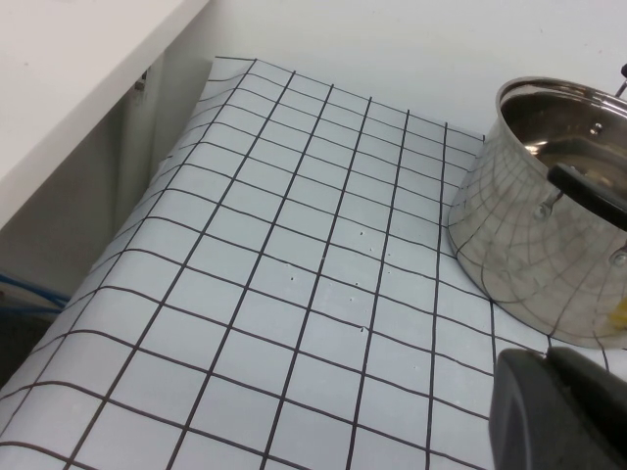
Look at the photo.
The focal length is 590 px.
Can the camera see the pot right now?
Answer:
Yep
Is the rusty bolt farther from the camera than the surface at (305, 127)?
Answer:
Rusty bolt not visible
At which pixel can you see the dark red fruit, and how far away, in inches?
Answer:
No dark red fruit visible
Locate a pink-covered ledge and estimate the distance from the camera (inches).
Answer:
Not visible
